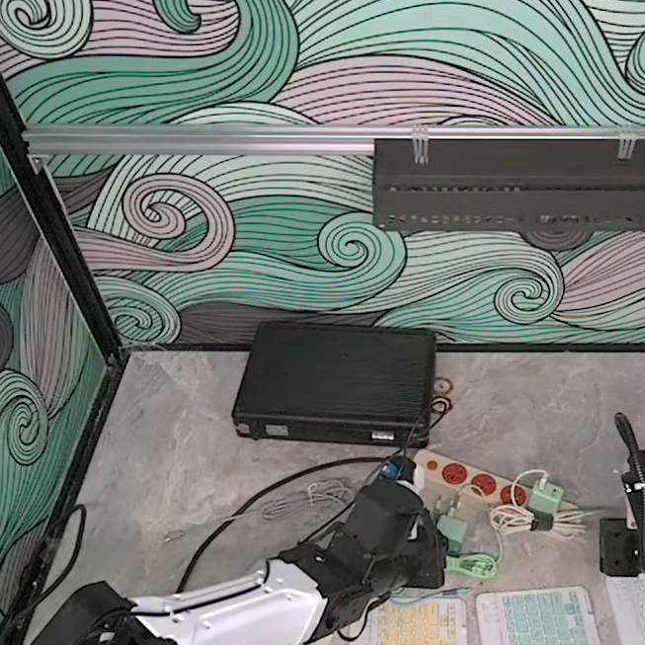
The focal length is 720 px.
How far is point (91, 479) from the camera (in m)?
1.070
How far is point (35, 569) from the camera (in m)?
1.018
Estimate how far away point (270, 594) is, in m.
0.585
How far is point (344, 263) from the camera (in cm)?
116.0
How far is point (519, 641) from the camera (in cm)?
90.2
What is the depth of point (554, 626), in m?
0.916
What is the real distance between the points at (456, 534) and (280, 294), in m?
0.528
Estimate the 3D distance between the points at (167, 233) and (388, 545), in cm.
67.6
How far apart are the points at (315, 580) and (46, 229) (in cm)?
75.2
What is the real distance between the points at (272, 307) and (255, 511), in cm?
38.3
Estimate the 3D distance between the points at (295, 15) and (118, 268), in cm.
51.2
